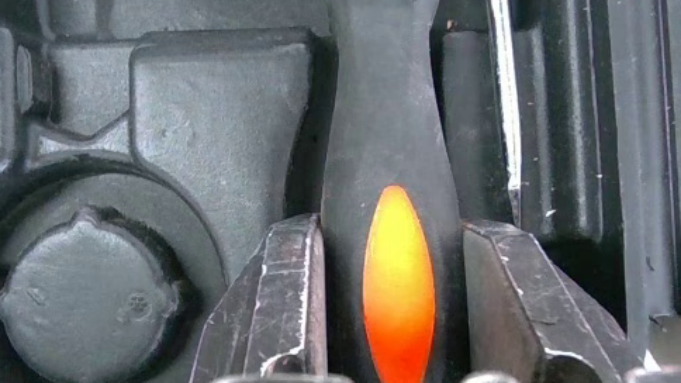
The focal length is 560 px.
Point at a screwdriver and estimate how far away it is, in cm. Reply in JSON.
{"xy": [379, 93], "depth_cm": 9.2}
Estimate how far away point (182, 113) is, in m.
0.103
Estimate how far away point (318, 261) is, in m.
0.082
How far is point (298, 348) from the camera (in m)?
0.060
